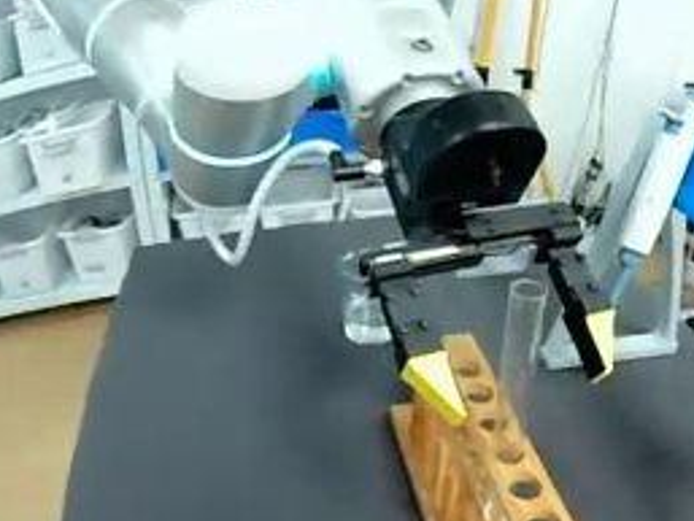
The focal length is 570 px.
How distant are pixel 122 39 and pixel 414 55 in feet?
0.955

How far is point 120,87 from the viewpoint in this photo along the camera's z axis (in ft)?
1.618

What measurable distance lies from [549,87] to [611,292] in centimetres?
233.7

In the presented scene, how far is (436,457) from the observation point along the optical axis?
0.387 meters

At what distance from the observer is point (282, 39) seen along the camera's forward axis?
0.382 metres

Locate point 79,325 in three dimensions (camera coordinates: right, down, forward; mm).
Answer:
(-1074, 201, 2094)

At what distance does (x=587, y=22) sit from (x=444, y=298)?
7.509ft

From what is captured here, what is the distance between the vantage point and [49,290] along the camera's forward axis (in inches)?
81.98

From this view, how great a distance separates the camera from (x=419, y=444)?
425 millimetres

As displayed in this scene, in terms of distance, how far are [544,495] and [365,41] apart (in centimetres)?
31.9

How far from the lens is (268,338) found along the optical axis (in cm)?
61.3

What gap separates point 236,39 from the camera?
1.219 feet

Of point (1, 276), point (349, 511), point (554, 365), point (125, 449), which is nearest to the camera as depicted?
point (349, 511)

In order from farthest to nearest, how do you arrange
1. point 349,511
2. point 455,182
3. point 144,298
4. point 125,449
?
1. point 144,298
2. point 125,449
3. point 349,511
4. point 455,182

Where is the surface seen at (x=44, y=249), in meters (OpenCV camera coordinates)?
(-1.174, -0.100, 1.995)

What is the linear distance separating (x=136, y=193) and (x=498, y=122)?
6.144 ft

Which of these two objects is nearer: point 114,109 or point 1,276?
point 114,109

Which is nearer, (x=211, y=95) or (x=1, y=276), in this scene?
(x=211, y=95)

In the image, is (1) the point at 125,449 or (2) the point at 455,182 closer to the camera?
(2) the point at 455,182

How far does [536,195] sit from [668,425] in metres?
2.386

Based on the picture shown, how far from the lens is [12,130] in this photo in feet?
5.970

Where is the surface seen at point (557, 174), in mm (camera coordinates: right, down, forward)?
(1030, -465, 2719)

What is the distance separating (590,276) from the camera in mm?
319
